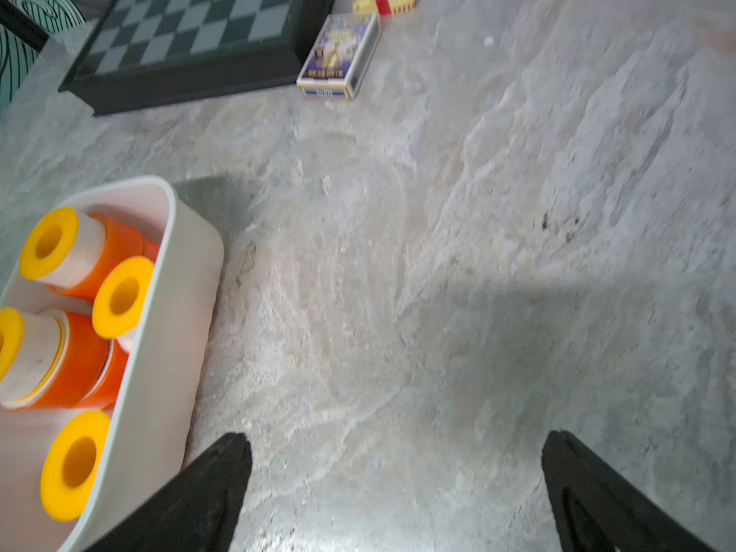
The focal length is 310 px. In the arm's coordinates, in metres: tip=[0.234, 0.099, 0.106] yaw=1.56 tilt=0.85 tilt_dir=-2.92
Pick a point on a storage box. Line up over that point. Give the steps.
Storage box: pixel (167, 335)
Where the gripper would land: (435, 424)
Offset right in the image: about -0.175 m
Offset up in the image: about 0.050 m
Image right, in the arm's axes = (cos(yaw), sin(yaw)) = (cos(1.56), sin(1.56)) = (0.011, 1.000)
Image up, in the arm's axes = (-sin(yaw), cos(yaw)) = (-1.000, 0.011)
Move = offset right * image right + offset up * image up = -0.175 * (0.011, 1.000) + 0.050 * (-1.000, 0.011) = (-0.052, -0.174) m
New position = tip + move = (0.234, 0.099) + (-0.052, -0.174) = (0.182, -0.075) m
Length of the move = sqrt((-0.052)^2 + (-0.174)^2) = 0.182 m
Lined up before the move (within 0.02 m)? 0.182 >= 0.02, so no
